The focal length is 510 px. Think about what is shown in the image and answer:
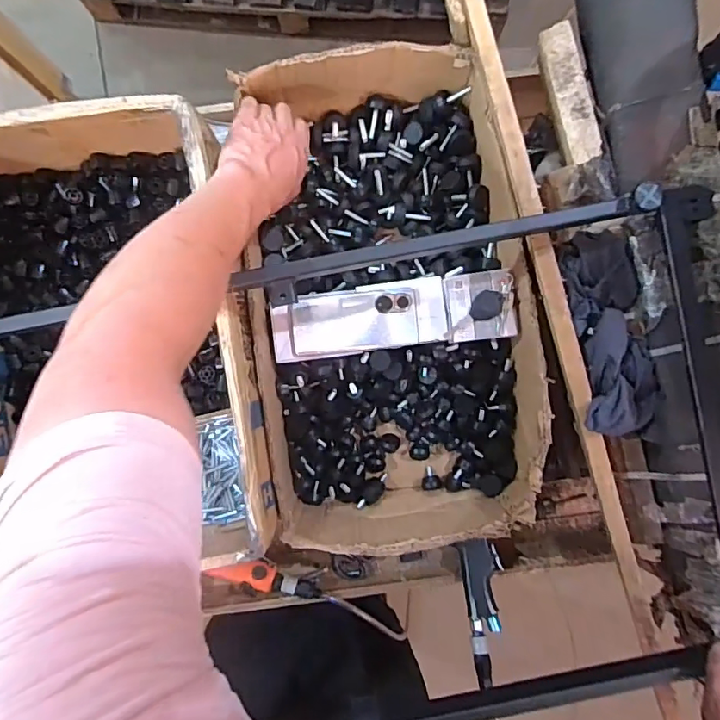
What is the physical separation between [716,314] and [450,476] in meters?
0.37

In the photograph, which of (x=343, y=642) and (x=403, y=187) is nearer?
(x=403, y=187)

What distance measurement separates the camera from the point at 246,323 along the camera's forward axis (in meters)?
0.59

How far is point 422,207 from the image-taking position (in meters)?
0.70

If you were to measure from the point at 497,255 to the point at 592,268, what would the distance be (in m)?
0.13

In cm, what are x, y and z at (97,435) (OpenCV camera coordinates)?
(-14.1, 4.1, 27.5)

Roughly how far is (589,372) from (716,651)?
0.975 feet

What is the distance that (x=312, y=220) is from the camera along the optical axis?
0.71 m

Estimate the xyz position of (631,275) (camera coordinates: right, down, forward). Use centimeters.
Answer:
(30.0, -9.4, 56.4)

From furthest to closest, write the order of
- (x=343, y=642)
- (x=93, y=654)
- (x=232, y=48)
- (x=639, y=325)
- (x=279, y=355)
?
(x=232, y=48) → (x=343, y=642) → (x=279, y=355) → (x=639, y=325) → (x=93, y=654)

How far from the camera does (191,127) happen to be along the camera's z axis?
556mm

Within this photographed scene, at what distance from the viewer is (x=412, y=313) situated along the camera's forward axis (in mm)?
652

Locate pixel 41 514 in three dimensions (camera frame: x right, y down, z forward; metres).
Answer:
(-0.151, 0.073, 0.243)

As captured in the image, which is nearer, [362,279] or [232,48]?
[362,279]

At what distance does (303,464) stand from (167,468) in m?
0.43

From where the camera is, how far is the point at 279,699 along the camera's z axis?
693mm

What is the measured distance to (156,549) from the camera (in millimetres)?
254

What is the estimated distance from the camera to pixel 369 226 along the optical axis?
70.5cm

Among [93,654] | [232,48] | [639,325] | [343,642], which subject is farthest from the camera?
[232,48]

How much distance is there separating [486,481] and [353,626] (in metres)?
0.34

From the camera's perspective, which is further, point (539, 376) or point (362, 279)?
point (362, 279)

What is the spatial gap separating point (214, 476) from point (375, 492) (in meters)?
0.22

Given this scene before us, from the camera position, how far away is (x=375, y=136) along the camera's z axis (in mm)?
695
